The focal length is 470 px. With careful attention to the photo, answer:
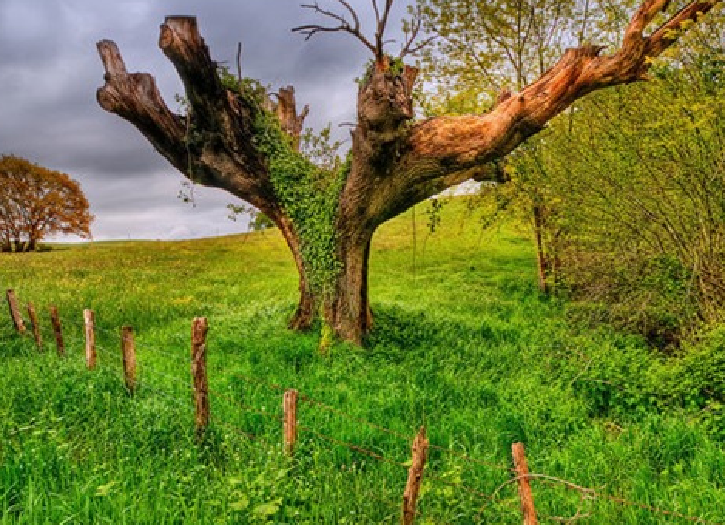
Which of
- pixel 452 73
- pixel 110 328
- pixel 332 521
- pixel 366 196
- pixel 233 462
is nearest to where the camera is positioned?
pixel 332 521

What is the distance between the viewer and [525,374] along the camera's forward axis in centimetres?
822

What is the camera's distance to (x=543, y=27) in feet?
48.8

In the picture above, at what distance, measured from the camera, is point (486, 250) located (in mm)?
27823

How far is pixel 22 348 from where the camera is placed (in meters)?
9.65

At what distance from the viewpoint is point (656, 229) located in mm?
9046

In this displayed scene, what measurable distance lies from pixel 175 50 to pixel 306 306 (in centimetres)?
575

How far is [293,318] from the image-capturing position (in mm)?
11392

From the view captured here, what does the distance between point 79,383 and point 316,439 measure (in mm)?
3943

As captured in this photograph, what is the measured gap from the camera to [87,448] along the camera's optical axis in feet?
17.4

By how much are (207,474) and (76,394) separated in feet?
10.4

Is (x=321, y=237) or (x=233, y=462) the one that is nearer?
(x=233, y=462)

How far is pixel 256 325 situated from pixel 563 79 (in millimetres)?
8635

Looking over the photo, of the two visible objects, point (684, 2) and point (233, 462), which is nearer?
point (233, 462)

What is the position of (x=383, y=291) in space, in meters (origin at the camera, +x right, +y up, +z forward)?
(0.92, -1.16, 18.73)

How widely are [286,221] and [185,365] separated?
3.82 metres

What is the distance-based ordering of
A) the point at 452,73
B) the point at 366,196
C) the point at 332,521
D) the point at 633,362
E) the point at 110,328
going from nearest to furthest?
the point at 332,521 < the point at 633,362 < the point at 366,196 < the point at 110,328 < the point at 452,73

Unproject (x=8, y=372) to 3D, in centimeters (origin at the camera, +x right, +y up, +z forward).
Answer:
(-536, -170, 775)

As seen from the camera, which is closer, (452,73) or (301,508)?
(301,508)

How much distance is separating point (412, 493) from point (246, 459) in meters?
2.28

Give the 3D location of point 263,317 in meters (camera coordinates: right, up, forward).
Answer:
(-2.54, -1.45, 12.57)

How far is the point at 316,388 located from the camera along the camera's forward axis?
299 inches

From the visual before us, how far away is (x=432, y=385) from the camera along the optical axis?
7.83m
